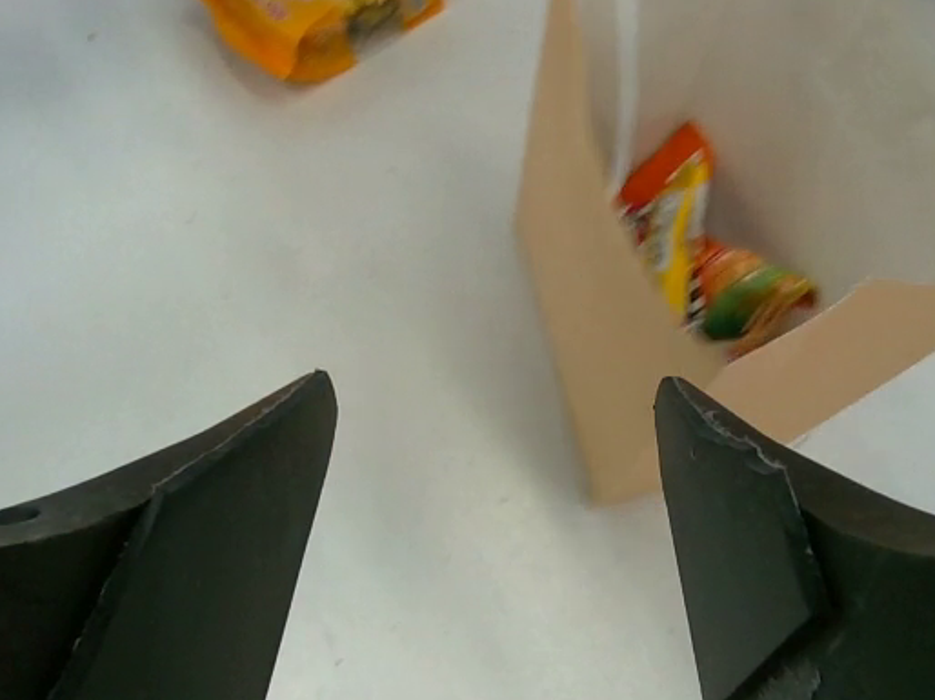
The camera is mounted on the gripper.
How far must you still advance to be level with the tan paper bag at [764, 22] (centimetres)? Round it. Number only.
24
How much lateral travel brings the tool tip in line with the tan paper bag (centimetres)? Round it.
right: 12
